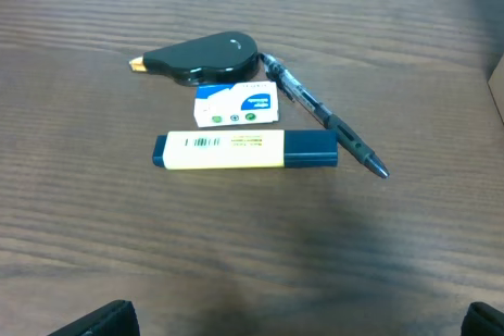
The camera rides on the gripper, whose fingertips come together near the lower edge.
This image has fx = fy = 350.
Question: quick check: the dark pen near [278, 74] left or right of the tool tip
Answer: left

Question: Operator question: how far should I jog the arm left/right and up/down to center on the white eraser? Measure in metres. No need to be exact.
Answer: left by 0.04, up by 0.02

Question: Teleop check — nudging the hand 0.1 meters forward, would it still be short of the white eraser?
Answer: yes

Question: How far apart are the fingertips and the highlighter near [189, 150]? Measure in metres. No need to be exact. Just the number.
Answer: 0.15

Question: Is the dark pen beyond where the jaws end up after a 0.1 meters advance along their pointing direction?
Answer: yes

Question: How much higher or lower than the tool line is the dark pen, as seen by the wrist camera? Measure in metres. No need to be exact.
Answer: up by 0.04

